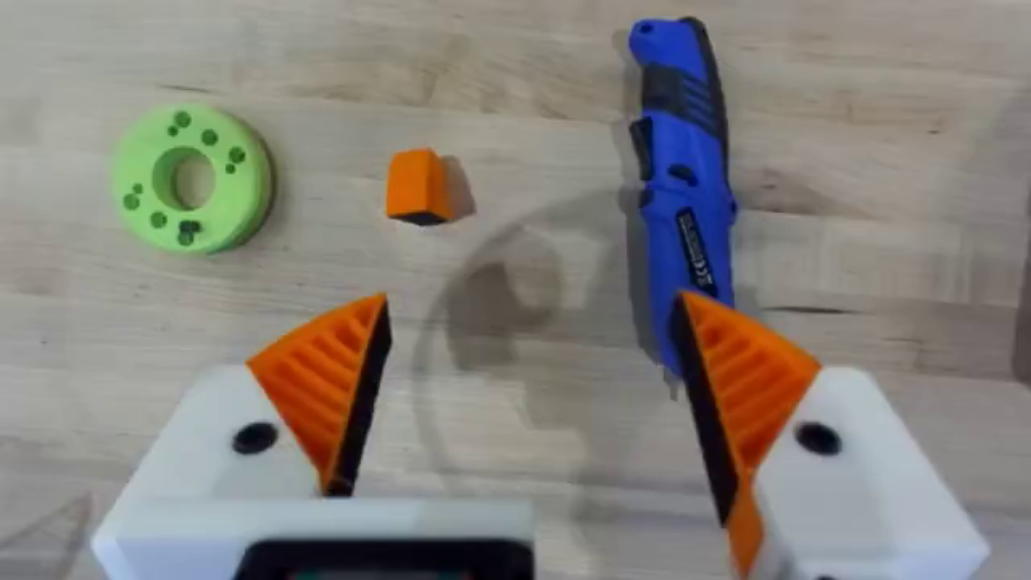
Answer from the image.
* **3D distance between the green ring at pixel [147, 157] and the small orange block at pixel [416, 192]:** 184 mm.
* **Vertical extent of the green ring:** 22 mm.
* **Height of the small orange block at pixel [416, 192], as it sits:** 88 mm.
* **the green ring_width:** 90 mm.
